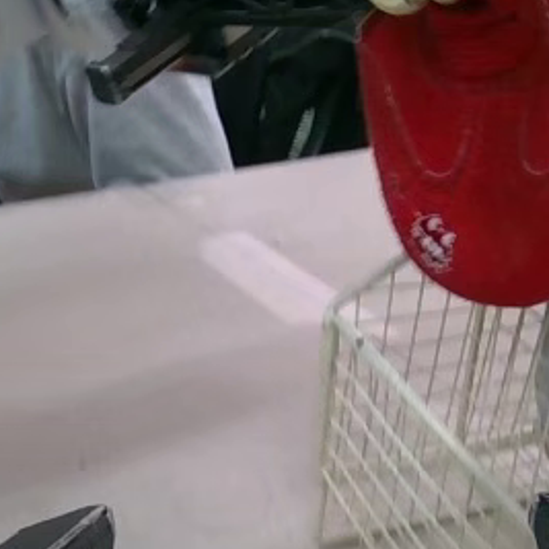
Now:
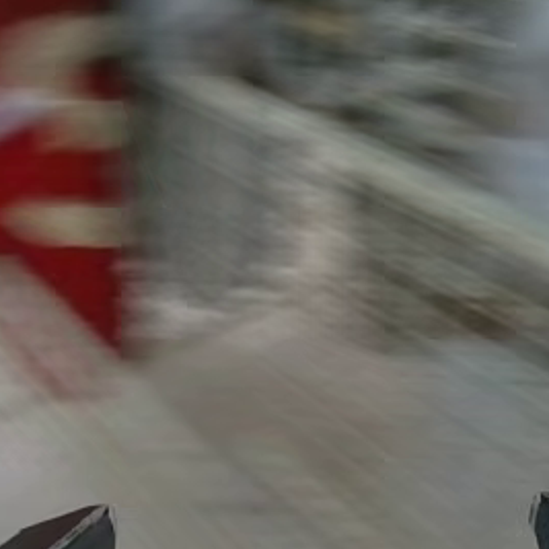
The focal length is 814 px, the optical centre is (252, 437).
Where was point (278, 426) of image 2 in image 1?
out of view
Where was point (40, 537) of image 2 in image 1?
on the gripper
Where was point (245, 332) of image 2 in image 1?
out of view
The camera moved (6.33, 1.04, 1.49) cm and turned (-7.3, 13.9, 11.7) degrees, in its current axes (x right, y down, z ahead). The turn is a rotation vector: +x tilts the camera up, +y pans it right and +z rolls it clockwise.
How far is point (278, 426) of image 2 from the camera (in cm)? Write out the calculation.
Match in image 1: out of view, so can't triangulate
Estimated depth ≈ 34.1 cm
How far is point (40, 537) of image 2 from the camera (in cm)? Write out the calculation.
Match in image 1: it moves with the camera, so can't triangulate
Estimated depth ≈ 8.5 cm
